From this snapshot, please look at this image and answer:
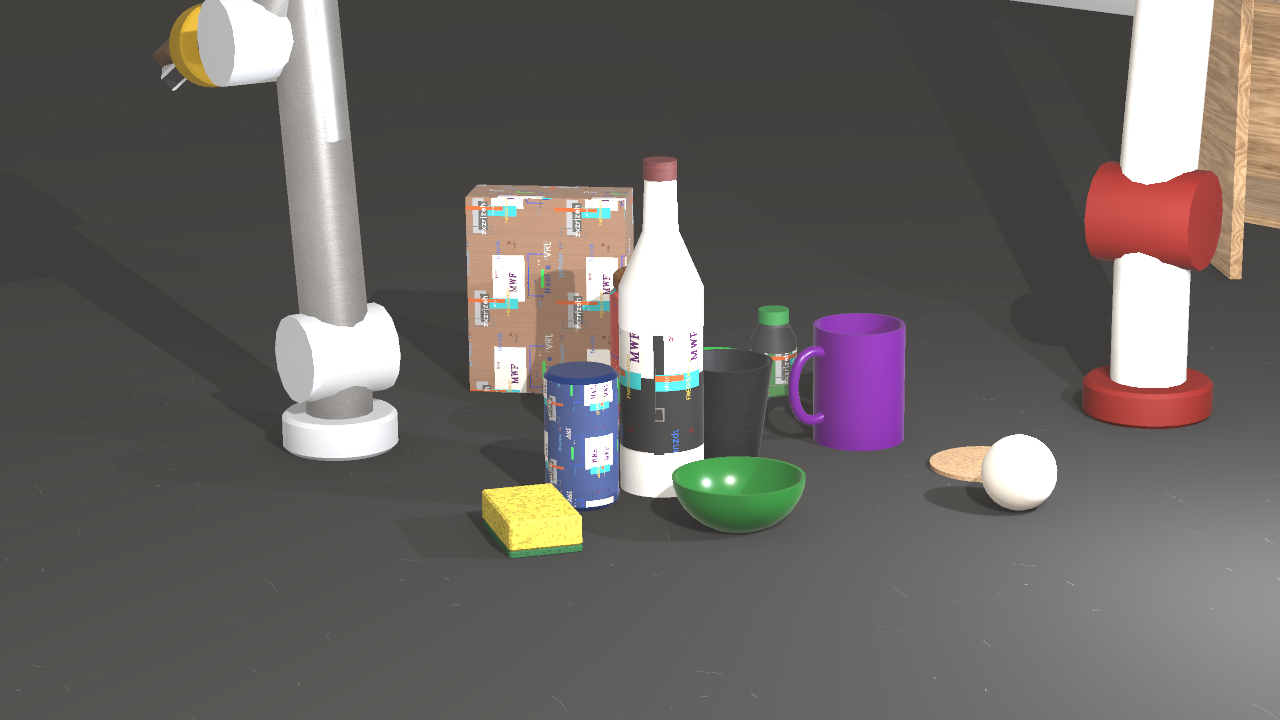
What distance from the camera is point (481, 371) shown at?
299.8 cm

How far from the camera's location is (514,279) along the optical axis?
2.969m

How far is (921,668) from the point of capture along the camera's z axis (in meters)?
2.236

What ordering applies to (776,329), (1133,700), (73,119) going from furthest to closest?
(73,119), (776,329), (1133,700)

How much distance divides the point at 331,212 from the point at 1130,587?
32.72 inches

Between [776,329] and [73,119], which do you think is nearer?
[776,329]

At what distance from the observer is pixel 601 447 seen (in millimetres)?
2604

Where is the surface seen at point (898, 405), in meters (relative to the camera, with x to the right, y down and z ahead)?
(0.245, 0.043, 2.799)

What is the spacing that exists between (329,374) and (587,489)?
0.984ft

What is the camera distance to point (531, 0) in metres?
5.766

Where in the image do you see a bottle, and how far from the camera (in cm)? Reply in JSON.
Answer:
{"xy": [780, 348], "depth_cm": 291.1}

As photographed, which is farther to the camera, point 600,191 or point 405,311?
point 405,311

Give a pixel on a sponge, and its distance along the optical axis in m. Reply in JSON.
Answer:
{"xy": [531, 521], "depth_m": 2.490}

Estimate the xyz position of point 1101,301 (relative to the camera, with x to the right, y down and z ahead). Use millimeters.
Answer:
(523, -66, 3354)

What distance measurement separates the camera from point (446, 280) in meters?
3.480

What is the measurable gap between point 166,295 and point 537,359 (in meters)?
0.624

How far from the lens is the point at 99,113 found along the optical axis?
15.047ft

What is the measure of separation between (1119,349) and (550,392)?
61.2 cm

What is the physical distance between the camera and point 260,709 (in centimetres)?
216.6
